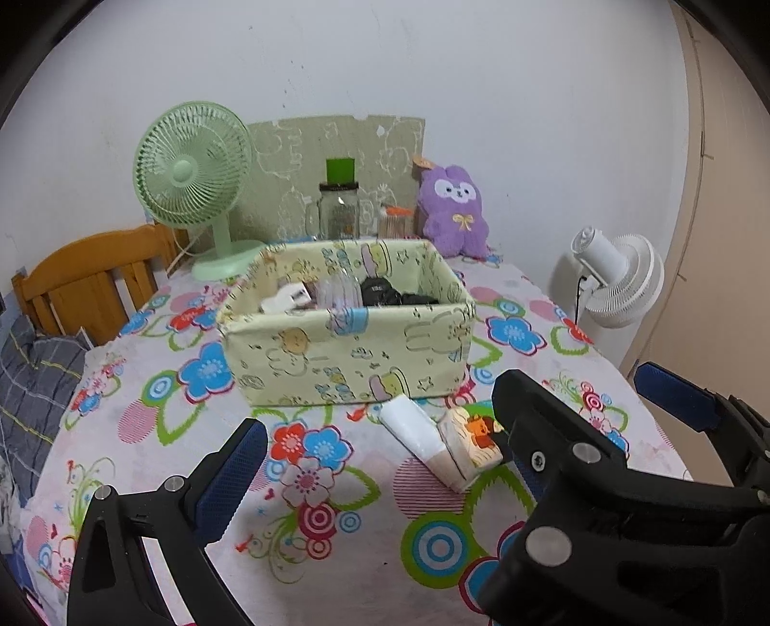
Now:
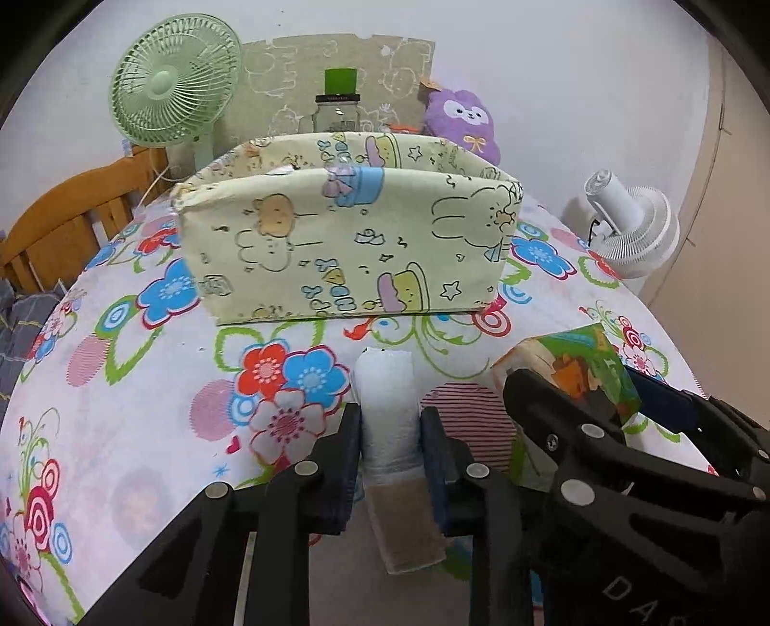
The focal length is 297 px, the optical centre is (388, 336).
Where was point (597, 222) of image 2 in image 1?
[584, 277]
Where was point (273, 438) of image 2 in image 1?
[298, 490]
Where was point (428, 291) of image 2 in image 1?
[407, 385]
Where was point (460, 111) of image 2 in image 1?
[449, 190]
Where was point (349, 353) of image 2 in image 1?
[350, 431]
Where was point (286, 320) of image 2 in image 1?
[304, 406]
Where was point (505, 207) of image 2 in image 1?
[460, 324]
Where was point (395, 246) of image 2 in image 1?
[380, 358]
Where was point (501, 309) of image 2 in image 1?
[470, 391]
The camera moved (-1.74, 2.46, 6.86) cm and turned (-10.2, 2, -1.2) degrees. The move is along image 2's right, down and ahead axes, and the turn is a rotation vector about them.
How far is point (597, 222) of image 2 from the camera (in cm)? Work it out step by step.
Same point in image 1: (584, 277)
Lens distortion: too large to triangulate
Depth by eye ~ 55.3 cm
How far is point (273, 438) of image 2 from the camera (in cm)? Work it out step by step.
Same point in image 1: (298, 490)
Lens distortion: too large to triangulate
Depth by eye ~ 13.3 cm
